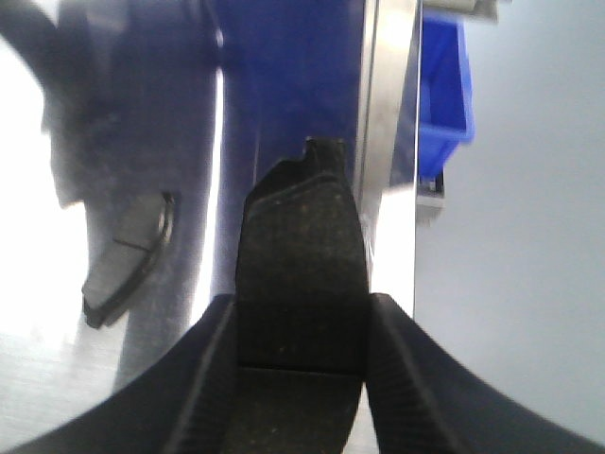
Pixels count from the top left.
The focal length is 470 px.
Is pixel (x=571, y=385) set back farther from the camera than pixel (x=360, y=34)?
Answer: Yes.
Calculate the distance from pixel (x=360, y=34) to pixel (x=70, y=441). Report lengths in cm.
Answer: Approximately 48.3cm.
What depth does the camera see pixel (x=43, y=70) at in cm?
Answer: Approximately 47.0cm.
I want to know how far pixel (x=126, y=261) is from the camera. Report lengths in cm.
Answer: Approximately 34.7cm.
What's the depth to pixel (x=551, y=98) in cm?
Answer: Approximately 164.2cm.
